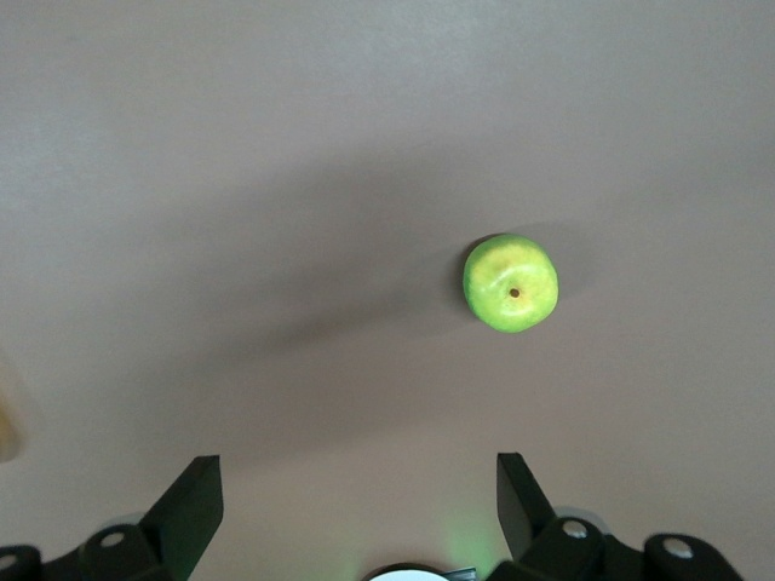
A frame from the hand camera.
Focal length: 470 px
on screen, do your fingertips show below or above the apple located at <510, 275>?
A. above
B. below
B.

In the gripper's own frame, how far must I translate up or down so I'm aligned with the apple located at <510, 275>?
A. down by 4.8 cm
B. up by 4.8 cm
B.

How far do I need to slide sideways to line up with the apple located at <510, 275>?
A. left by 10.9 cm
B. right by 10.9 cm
B.

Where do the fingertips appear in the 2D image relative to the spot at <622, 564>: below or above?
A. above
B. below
A.

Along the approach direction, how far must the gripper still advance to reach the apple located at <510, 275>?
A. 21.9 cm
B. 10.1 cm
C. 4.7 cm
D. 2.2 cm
A.

